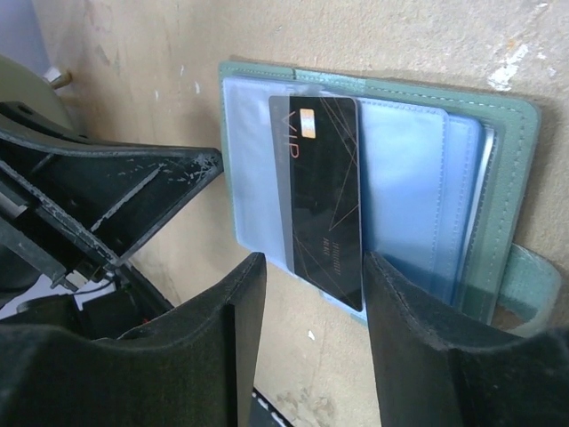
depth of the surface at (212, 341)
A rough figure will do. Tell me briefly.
The camera is separated from the surface at (212, 341) by 8 cm.
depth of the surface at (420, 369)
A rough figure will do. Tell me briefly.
The camera is separated from the surface at (420, 369) by 7 cm.
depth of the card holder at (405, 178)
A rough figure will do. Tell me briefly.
The camera is separated from the card holder at (405, 178) by 12 cm.
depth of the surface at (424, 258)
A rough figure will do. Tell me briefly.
The camera is separated from the surface at (424, 258) by 13 cm.
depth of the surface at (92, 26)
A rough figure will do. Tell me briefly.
The camera is separated from the surface at (92, 26) by 38 cm.
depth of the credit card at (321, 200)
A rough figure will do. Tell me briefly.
The camera is separated from the credit card at (321, 200) by 15 cm.
